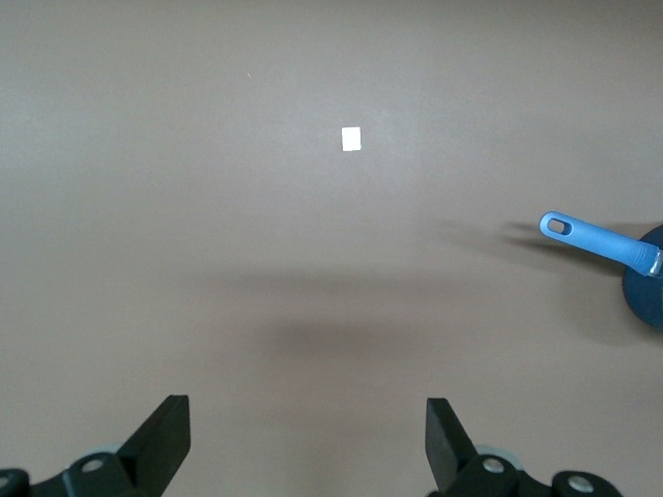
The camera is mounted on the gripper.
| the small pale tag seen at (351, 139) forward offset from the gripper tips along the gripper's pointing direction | 39.7 cm |
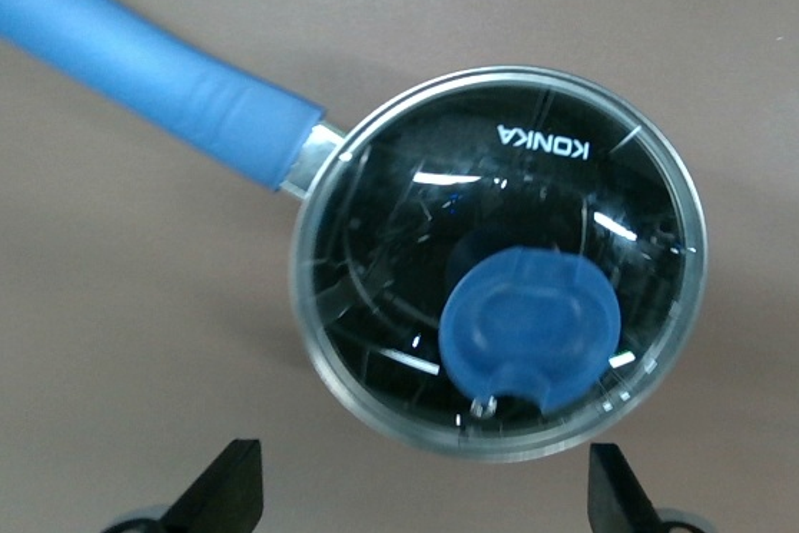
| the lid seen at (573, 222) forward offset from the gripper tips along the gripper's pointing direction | 5.6 cm |
